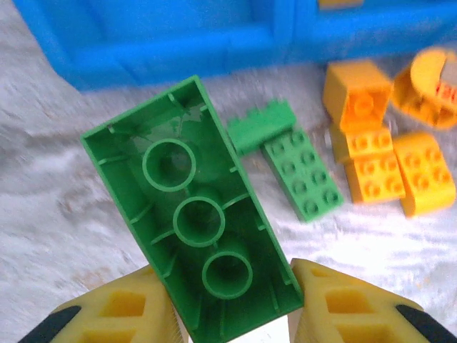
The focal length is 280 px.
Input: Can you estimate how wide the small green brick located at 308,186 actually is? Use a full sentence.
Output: The width across the small green brick located at 308,186 works out to 3.4 cm.
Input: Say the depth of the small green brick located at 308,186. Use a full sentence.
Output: The small green brick located at 308,186 is at a depth of 19.9 cm.
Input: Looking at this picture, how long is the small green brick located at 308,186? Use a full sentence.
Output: In the real world, the longest dimension of the small green brick located at 308,186 is about 6.4 cm.
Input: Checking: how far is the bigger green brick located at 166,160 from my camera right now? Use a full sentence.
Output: Along the camera's viewing axis, the bigger green brick located at 166,160 is 9.1 cm out.
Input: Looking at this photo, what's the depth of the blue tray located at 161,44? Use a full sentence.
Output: The image puts the blue tray located at 161,44 at a depth of 17.7 cm.
